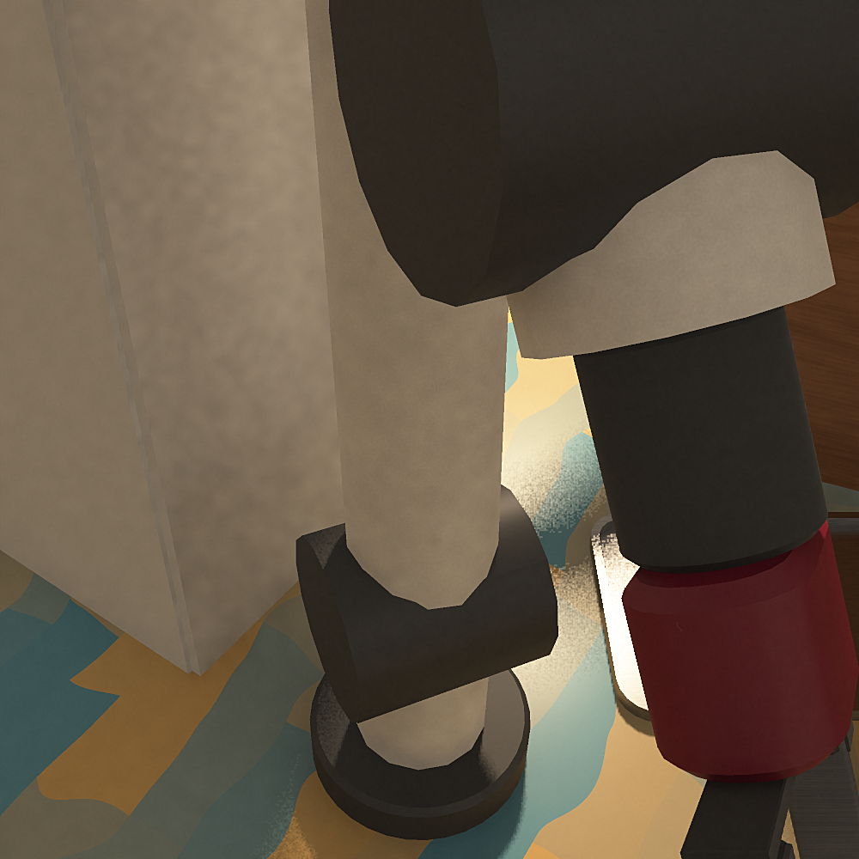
Is the camera more than 500 millimeters away from the spot at pixel (492, 701)? Answer in JSON. -> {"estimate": true}
Which object lies further away from the lens, the spot at pixel (563, 459) or the spot at pixel (284, 15)? Answer in JSON. -> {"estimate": "spot at pixel (563, 459)"}
Looking at this photo, is the spot at pixel (164, 78) or the spot at pixel (477, 781) farther from where the picture was taken? Answer in JSON. -> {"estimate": "spot at pixel (477, 781)"}
When you look at this picture and think about how far things are from the camera, which would you say is nearer, the spot at pixel (759, 686) or the spot at pixel (525, 734)? Answer in JSON. -> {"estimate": "spot at pixel (759, 686)"}
How far off is the spot at pixel (477, 781) from the spot at pixel (525, 734), in millimeters? Answer in JSON. -> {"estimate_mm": 46}
